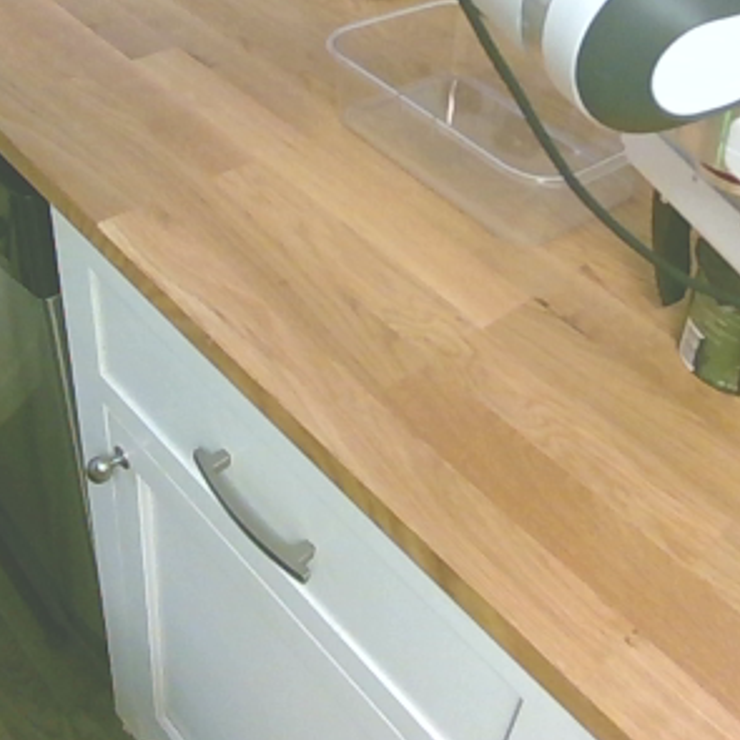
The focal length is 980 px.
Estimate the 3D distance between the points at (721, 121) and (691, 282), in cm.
20.0
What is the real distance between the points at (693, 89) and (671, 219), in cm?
22.4
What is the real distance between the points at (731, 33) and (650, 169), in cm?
21.9
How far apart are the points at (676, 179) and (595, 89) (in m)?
0.199
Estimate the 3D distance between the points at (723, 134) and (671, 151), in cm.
9.5
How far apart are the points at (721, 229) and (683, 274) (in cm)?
10.0
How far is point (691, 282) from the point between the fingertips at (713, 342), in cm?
4.4
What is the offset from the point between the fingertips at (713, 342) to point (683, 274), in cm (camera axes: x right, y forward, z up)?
-1.6, 1.2, 4.3
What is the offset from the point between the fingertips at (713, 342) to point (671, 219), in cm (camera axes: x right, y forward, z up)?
-3.3, -1.9, 7.9
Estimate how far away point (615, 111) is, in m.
0.410
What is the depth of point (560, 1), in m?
0.404
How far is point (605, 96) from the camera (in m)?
0.404
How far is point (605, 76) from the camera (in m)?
0.397
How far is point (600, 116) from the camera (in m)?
0.416
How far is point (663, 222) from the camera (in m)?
0.625
